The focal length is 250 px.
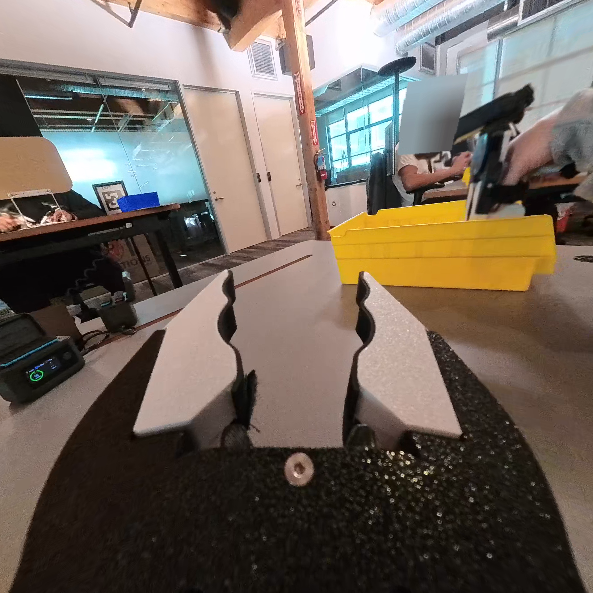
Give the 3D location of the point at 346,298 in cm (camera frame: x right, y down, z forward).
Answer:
(8.4, 0.3, 41.6)

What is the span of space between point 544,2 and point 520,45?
547 mm

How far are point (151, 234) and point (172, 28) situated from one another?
8.692 ft

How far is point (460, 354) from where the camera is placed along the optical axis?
251mm

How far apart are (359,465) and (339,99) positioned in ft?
20.693

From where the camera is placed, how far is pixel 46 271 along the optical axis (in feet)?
4.401

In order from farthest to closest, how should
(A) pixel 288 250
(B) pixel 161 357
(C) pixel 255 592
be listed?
1. (A) pixel 288 250
2. (B) pixel 161 357
3. (C) pixel 255 592

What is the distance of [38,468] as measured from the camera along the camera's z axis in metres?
0.212

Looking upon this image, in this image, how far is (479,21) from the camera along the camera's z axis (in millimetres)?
4450

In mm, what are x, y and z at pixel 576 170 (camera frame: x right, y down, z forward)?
(332, -150, 295)

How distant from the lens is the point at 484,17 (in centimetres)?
437.8

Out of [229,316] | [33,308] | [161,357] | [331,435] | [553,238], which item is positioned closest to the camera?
[161,357]

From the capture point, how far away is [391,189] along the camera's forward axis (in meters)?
1.867

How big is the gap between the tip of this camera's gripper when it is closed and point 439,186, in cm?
194.7

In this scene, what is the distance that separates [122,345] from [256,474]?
44.1 centimetres

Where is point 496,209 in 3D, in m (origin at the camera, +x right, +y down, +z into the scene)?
(0.270, -0.117, 0.336)

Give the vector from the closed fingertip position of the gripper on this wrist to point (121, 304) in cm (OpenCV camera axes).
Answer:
(-31.1, 3.0, 29.0)

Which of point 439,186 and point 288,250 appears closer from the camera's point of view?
point 288,250

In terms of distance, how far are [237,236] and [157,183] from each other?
1393mm

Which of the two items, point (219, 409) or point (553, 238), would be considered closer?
point (219, 409)

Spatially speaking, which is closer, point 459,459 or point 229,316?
point 459,459

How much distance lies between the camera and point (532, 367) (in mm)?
220

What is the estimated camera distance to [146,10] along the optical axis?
301.2cm

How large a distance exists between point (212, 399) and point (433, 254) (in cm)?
37.8

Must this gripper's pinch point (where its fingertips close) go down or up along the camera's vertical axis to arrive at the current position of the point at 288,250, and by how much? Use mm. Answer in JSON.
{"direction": "up", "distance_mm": 135}

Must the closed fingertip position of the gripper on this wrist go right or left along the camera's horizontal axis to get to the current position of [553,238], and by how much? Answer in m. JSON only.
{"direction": "right", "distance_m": 0.297}

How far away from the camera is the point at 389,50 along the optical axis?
13.775 feet
